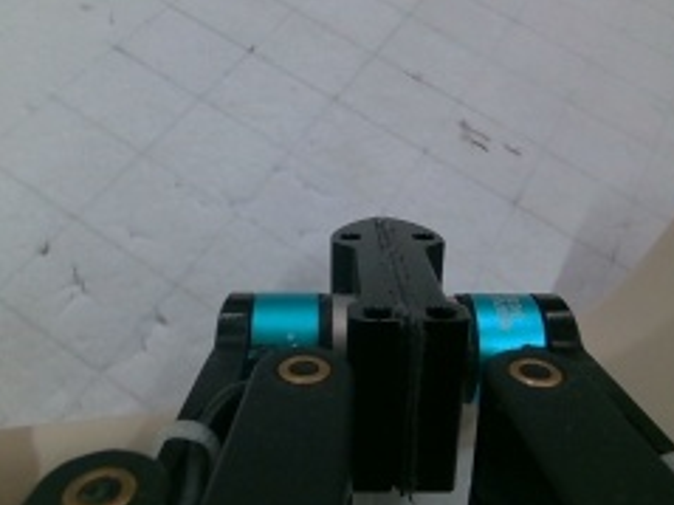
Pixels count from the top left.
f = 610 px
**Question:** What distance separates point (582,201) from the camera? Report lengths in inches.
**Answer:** 5.5 in

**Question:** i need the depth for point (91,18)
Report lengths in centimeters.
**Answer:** 13.9 cm

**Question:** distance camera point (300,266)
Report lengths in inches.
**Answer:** 4.6 in

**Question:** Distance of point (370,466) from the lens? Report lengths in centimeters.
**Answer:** 7.4 cm

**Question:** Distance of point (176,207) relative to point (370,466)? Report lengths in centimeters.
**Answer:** 6.6 cm

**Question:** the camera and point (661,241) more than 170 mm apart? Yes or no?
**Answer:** no

